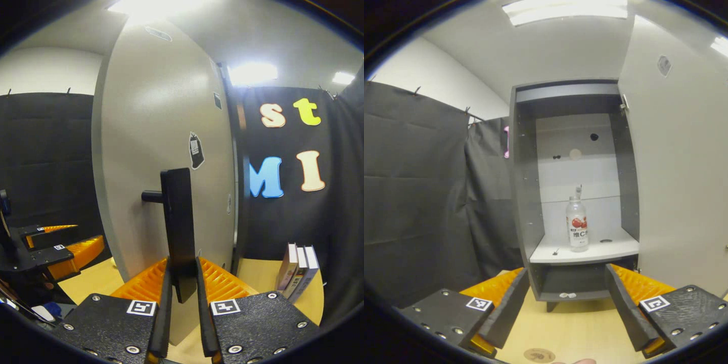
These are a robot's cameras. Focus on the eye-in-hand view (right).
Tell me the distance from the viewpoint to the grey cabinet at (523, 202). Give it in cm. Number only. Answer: 48.8
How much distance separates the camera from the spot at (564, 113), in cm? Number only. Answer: 68.4
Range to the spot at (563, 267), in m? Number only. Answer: 0.691
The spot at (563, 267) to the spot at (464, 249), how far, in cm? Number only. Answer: 74.4
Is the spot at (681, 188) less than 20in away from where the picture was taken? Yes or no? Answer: yes
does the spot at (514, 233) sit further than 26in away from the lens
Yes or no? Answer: yes
